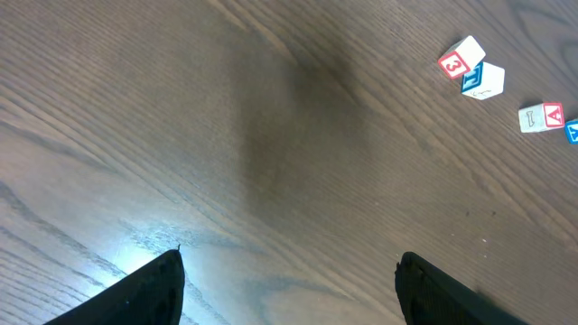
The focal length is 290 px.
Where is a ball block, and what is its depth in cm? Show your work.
Position in the image: (540, 116)
Opposite edges: (539, 103), (543, 130)
Size in the image = sqrt((543 - 539)^2 + (130 - 103)^2) = 27 px
Physical size: about 3.2 cm
Depth = focal length * physical size / size in the image = 290 * 3.2 / 27 = 34.4 cm
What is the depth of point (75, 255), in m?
0.244
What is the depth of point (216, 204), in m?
0.275
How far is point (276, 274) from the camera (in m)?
0.281
